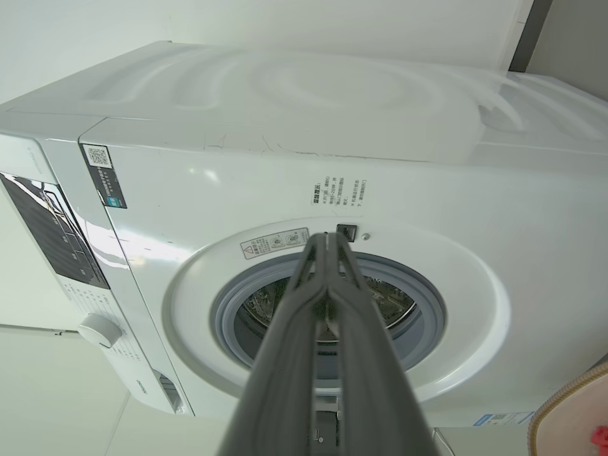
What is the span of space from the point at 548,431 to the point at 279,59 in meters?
0.79

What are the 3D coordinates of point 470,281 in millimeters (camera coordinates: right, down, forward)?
(213, 69, 388)

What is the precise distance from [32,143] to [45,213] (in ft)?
0.29

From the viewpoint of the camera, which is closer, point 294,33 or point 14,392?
point 294,33

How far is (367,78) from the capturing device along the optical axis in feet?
1.69

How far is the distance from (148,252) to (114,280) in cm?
7.9

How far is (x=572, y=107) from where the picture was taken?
45.7 cm

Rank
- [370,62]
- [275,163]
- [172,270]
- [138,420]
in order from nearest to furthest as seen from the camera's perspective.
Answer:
[275,163], [172,270], [370,62], [138,420]

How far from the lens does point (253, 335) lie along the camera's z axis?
0.57m

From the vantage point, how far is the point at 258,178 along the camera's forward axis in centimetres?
28.7

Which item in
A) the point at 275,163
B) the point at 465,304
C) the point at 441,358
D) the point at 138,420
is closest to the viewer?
the point at 275,163

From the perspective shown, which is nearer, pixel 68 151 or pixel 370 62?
pixel 68 151

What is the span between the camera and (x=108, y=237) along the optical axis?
348mm

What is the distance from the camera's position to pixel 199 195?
0.995 ft

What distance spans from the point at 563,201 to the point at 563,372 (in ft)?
1.29

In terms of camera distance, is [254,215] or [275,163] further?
[254,215]

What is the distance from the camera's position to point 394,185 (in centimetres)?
28.3

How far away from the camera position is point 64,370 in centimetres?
121.3

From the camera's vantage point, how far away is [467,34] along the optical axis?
71.0 centimetres

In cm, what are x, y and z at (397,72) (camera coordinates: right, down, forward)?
(17.5, -29.2, 57.1)

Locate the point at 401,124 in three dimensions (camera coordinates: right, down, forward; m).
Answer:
(0.109, -0.116, 0.343)

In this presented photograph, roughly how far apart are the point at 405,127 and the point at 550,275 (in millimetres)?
245

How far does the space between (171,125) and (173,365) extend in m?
0.40
